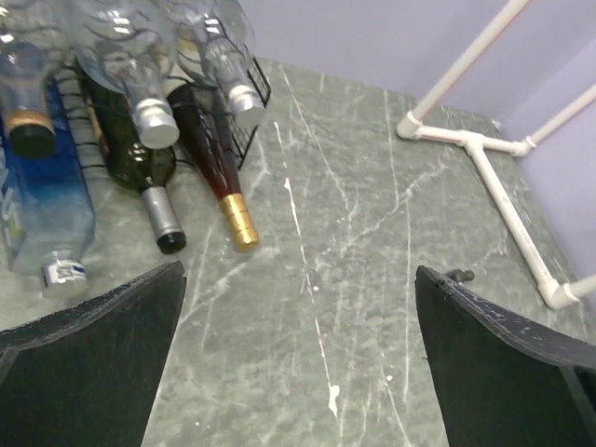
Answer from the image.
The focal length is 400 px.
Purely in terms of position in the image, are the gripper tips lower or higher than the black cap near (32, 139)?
Lower.
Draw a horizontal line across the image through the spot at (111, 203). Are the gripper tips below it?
Yes.
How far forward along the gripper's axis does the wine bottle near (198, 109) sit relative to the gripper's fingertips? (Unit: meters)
0.346 m.
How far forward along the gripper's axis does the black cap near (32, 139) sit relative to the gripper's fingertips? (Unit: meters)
0.145 m.
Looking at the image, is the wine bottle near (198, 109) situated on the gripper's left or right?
Left.
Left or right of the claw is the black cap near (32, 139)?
Left.
